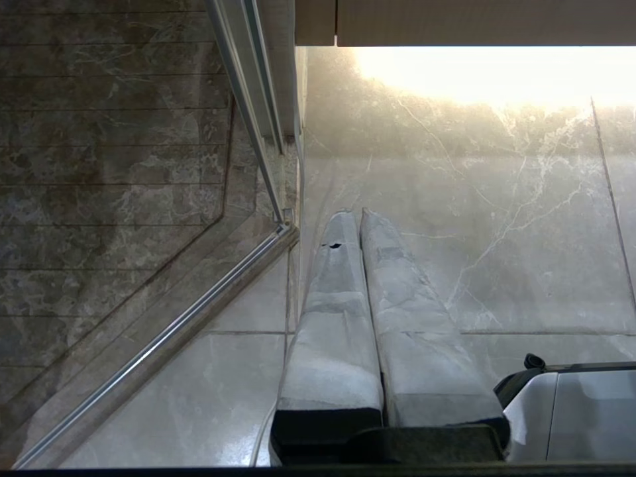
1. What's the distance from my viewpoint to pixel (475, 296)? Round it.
The camera is 0.74 meters from pixel (475, 296).
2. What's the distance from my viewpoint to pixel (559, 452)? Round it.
The camera is 0.42 meters from pixel (559, 452).
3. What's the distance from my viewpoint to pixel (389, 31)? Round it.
The camera is 0.62 meters from pixel (389, 31).
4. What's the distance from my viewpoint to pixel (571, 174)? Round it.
The camera is 0.81 meters from pixel (571, 174).
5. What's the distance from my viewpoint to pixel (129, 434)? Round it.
The camera is 0.67 meters from pixel (129, 434).
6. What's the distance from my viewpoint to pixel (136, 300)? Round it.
The camera is 0.73 meters from pixel (136, 300).
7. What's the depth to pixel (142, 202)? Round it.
About 0.79 meters from the camera.
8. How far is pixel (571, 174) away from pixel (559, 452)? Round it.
Straight line: 0.57 meters.
